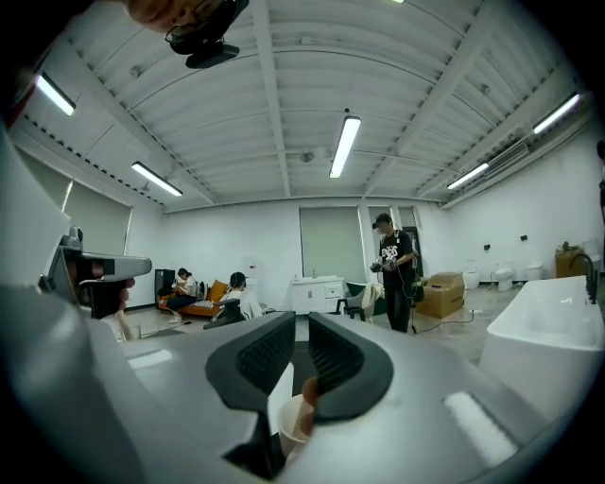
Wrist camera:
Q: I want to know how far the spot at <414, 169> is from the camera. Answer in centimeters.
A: roughly 239.5 centimeters
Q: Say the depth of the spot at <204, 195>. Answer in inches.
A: roughly 105.9 inches
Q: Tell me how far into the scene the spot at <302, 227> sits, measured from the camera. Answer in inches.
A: roughly 131.1 inches
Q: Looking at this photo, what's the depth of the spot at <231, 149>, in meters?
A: roughly 1.847 meters
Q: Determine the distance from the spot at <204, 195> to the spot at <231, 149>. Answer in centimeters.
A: roughly 139.5 centimeters
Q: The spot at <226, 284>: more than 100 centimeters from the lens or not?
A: yes
